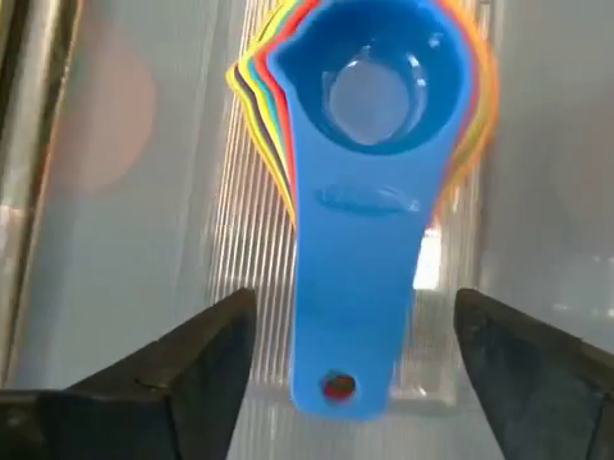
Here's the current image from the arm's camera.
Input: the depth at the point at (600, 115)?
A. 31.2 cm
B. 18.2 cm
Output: B
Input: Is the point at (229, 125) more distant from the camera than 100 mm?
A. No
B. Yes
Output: B
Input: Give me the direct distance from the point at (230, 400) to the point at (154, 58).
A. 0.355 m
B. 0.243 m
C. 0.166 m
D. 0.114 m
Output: C
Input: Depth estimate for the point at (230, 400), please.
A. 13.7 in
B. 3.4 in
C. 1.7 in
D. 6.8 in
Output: B
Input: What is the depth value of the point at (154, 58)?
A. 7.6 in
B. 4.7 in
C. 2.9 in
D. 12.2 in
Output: A
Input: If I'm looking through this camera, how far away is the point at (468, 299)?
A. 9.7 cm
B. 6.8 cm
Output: A
